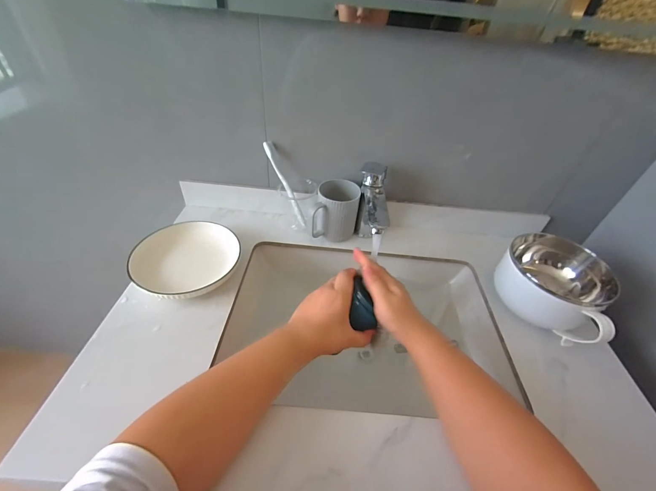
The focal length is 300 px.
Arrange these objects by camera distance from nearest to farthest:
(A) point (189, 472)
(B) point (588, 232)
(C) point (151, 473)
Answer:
1. (C) point (151, 473)
2. (A) point (189, 472)
3. (B) point (588, 232)

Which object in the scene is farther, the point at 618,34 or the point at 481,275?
the point at 618,34

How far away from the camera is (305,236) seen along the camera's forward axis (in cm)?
61.8

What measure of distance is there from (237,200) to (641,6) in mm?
1039

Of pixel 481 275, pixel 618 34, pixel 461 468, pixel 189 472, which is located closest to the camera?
pixel 189 472

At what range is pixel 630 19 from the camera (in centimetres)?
70.6

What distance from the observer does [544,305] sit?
0.445m

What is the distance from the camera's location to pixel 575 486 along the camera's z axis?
26.4 cm

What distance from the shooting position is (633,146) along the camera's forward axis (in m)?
0.550

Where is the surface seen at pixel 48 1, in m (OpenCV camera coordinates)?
(-1.483, -1.299, 1.592)

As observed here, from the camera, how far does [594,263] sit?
48.5 centimetres

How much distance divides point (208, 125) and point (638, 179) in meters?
0.864

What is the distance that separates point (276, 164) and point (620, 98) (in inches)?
23.58

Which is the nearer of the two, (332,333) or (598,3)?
(332,333)

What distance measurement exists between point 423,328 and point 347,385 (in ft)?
0.546

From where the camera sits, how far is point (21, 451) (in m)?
0.327

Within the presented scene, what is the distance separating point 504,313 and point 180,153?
721mm

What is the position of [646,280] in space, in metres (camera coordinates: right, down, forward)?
(0.576, 0.062, 0.528)

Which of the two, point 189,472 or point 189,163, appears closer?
point 189,472

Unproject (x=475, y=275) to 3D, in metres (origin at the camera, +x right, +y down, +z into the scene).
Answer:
(0.290, 0.059, 0.580)

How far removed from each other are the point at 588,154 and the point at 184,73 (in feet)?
2.528

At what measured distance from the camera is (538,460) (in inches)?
11.12

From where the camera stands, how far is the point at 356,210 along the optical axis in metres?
0.588
